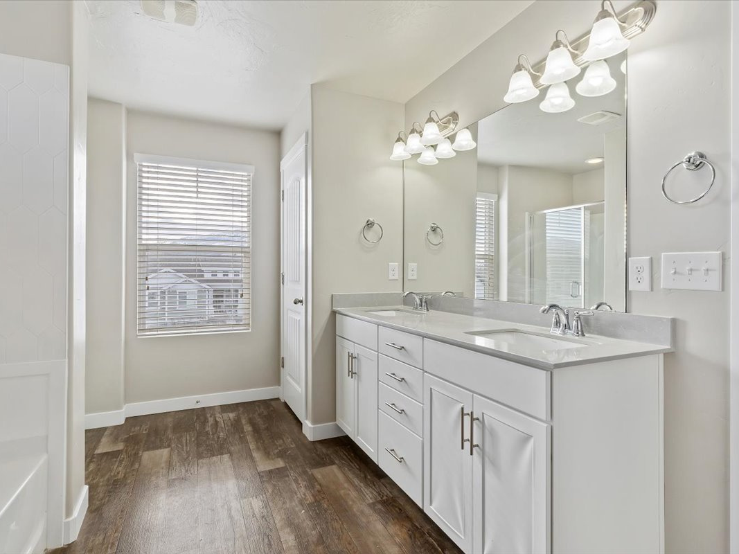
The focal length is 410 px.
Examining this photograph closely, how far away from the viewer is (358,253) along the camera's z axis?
2.85 meters

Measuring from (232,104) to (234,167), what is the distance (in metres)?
0.58

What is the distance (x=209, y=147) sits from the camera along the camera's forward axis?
11.3 feet

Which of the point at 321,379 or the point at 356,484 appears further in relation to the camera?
the point at 321,379

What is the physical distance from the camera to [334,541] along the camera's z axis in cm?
172

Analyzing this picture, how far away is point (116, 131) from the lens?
120 inches

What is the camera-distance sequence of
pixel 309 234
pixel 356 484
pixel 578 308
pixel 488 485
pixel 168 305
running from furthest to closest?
pixel 168 305 > pixel 309 234 > pixel 356 484 > pixel 578 308 > pixel 488 485

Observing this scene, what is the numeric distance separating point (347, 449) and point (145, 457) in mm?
1232

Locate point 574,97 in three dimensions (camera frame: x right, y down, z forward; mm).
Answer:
(867, -756, 1702)

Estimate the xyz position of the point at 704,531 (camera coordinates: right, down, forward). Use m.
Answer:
(1.06, 0.80, 1.26)

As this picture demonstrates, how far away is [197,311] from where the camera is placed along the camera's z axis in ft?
11.2

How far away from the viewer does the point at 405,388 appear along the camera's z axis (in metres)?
1.91

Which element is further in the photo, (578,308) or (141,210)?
(141,210)

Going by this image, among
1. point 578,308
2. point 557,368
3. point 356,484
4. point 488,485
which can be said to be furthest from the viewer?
point 356,484

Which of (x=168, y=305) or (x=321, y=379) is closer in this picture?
(x=321, y=379)

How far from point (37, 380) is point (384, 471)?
1.64 metres

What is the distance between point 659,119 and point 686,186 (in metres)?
0.27

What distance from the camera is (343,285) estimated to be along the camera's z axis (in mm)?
2809

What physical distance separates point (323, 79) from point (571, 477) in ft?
8.33

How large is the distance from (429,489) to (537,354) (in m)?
0.86

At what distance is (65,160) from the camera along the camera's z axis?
176 cm

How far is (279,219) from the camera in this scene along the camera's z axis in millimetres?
3669

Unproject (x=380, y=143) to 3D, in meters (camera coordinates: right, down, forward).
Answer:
(0.08, -0.96, 2.93)
